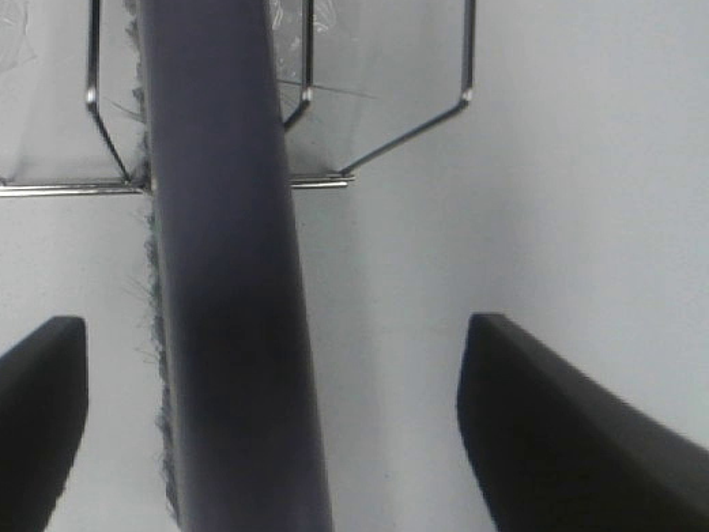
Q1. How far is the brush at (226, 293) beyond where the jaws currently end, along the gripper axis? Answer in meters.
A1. 0.020m

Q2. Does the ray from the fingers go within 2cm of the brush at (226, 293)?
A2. yep

